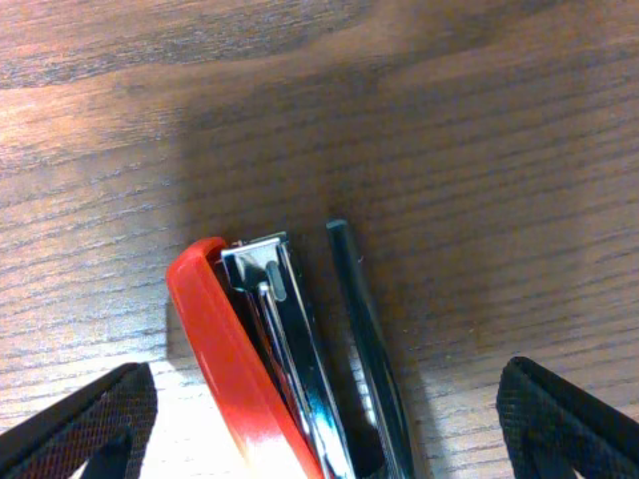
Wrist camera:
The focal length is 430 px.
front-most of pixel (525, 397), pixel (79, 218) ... pixel (525, 397)
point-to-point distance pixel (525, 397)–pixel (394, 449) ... 4cm
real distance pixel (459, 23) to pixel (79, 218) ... 10cm
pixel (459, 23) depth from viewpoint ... 9cm
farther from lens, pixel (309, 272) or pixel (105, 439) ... pixel (309, 272)
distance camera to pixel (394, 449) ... 11cm
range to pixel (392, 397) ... 10cm
